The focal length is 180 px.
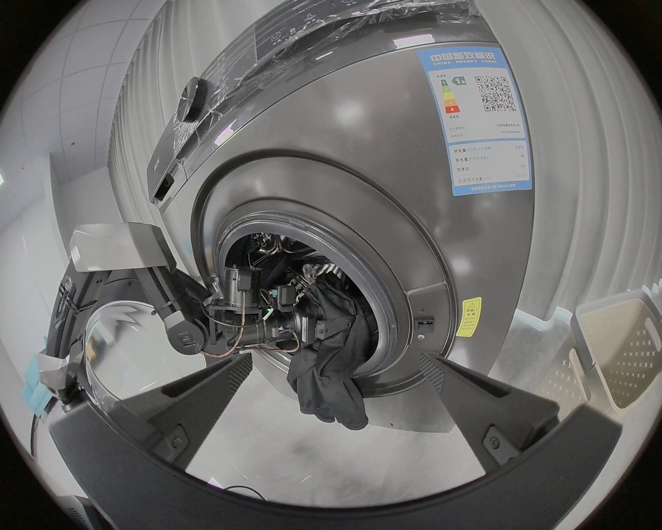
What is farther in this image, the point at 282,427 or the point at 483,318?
the point at 282,427

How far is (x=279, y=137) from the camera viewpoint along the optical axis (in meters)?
0.134

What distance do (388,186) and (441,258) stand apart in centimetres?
7.5

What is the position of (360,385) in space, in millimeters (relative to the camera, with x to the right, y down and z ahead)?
(57, 239, 310)

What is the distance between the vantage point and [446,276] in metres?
0.144

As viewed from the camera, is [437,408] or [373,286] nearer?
[373,286]

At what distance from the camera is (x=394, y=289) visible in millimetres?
180

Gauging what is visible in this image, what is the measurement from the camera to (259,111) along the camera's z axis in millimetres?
125

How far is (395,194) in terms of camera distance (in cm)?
12.8

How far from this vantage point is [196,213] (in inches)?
9.50

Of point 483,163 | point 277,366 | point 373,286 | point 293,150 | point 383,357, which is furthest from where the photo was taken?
point 277,366

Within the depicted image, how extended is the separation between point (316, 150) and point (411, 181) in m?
0.079

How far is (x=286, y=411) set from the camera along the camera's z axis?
0.523 m

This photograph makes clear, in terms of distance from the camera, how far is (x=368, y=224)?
0.156 meters

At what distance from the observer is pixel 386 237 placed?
0.507 feet

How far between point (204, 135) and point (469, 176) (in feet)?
0.883

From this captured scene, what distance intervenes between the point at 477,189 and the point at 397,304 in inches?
5.30

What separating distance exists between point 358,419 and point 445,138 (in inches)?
16.82

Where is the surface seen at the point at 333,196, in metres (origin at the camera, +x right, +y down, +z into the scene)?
(0.002, -0.061, 0.155)

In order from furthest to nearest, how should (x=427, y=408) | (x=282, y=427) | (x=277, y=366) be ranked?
1. (x=282, y=427)
2. (x=277, y=366)
3. (x=427, y=408)

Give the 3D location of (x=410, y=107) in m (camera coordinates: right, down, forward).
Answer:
(0.054, -0.106, 0.091)

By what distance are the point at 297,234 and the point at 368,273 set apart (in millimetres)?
83
